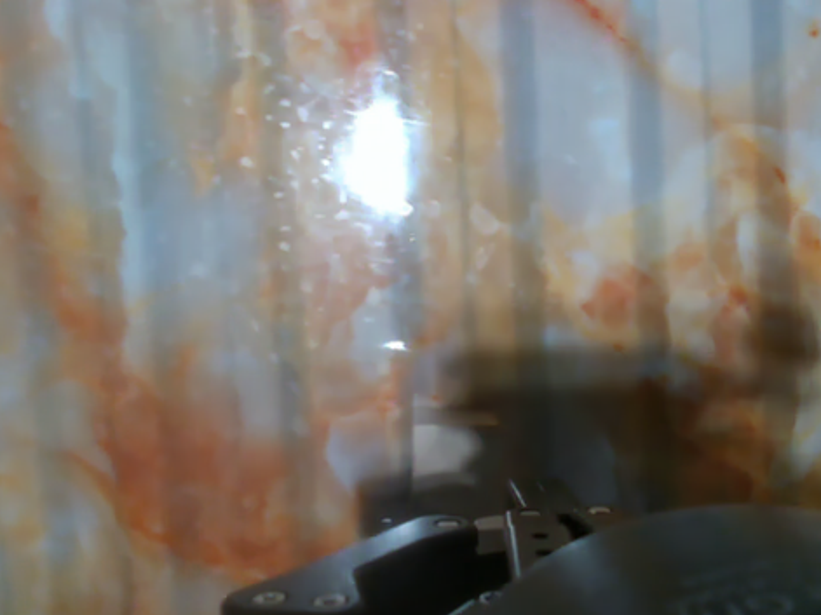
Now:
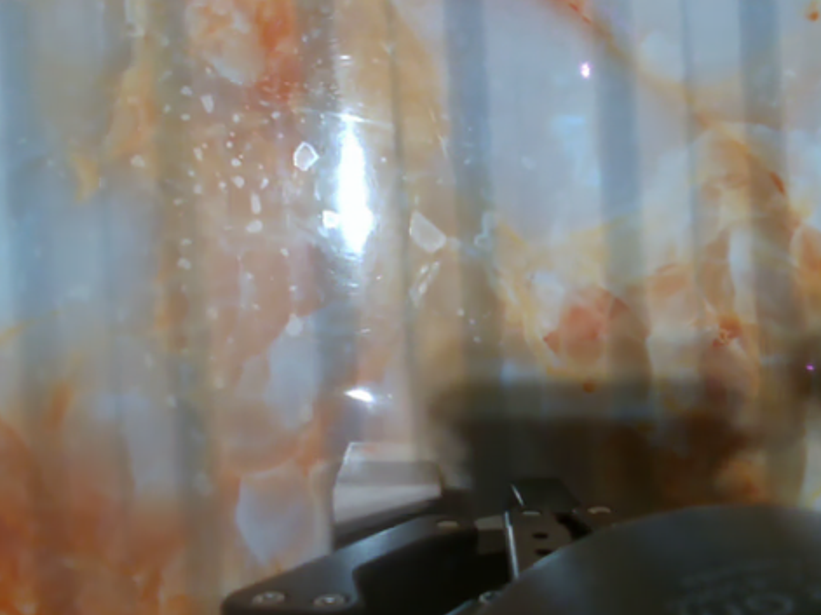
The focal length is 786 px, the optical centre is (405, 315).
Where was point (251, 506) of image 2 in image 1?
[339, 444]
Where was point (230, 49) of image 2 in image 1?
[320, 66]
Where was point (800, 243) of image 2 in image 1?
[798, 225]
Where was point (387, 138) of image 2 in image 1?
[452, 141]
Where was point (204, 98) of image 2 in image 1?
[300, 109]
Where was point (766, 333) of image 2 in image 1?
[767, 301]
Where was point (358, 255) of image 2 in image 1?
[426, 238]
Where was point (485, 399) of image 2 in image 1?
[532, 357]
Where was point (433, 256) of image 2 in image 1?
[489, 239]
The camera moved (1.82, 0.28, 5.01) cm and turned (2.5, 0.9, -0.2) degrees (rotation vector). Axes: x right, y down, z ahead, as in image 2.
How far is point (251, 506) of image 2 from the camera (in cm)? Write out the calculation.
In image 1: (339, 444)
Lens distortion: small
With the camera's turn undone = (339, 444) rotated by (-2.5, -0.9, 0.2) degrees = (325, 479)
Parallax in x = 325 − 251 = 74 px
Pixels from centre = 325 − 405 = -80 px
Depth = (focal length × move right − pixels from centre × move ahead) ÷ parallax = (786 × 1.82 − (-80) × 5.01) ÷ 74 = (1430.52 − (-400.8)) ÷ 74 = 1831.32 ÷ 74 = 24.7 cm
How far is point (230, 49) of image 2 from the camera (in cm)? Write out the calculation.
In image 1: (320, 66)
Lens distortion: small
With the camera's turn undone = (320, 66) rotated by (-2.5, -0.9, 0.2) degrees = (309, 103)
Parallax in x = 309 − 230 = 79 px
Pixels from centre = 309 − 405 = -96 px
Depth = (focal length × move right − pixels from centre × move ahead) ÷ parallax = (786 × 1.82 − (-96) × 5.01) ÷ 79 = (1430.52 − (-480.96)) ÷ 79 = 1911.48 ÷ 79 = 24.2 cm
